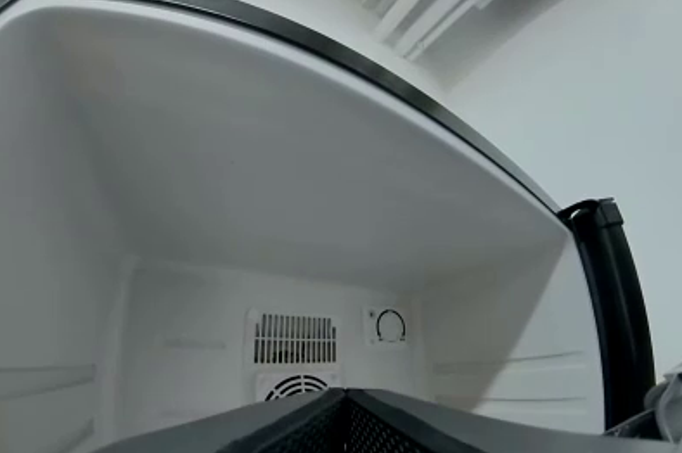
1. Measure the width of the vent near 295,336 from the image. Give it in cm. Reply in plain English.
About 4.8 centimetres, judging by the image.
2. Say which is more distant from the camera: the dial near 390,325 or the vent near 295,336. Reply in plain English.
I'd go with the dial.
3. How far does the vent near 295,336 sit from the dial near 390,325, in cm? Reply in plain English.
It's about 12.3 centimetres.
